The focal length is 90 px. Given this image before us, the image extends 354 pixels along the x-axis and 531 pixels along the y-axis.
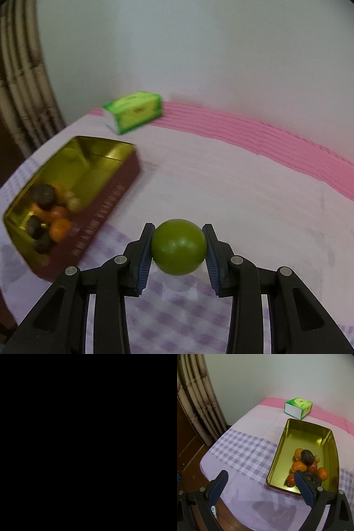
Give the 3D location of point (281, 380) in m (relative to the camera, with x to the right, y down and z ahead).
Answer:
(0.105, -0.397, 0.440)

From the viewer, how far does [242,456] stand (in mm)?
258

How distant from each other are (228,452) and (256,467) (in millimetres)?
118

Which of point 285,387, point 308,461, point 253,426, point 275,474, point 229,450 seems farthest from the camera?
point 285,387

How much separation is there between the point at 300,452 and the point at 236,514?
231 mm

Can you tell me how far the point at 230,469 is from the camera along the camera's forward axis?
22.9 cm

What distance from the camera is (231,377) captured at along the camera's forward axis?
539 millimetres

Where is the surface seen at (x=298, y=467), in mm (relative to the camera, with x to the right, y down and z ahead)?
(76, 57, 184)

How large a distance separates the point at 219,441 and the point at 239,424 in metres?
0.117

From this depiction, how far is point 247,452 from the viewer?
26.4 centimetres

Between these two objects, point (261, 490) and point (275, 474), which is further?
point (275, 474)

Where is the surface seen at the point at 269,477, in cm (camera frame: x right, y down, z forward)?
(0.8, 7.3, 16.9)

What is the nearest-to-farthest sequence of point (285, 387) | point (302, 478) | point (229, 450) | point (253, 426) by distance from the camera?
point (302, 478), point (229, 450), point (253, 426), point (285, 387)

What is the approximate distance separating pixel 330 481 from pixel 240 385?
81.3 cm

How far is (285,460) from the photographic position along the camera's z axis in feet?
0.776

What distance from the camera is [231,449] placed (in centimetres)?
27.9

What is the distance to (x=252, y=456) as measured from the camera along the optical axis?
0.252 m

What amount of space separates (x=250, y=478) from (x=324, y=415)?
0.492m

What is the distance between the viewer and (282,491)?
0.181 m

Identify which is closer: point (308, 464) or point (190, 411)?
point (308, 464)

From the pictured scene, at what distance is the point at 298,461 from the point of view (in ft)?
0.634

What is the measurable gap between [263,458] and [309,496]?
0.623ft

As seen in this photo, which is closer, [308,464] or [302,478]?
[302,478]
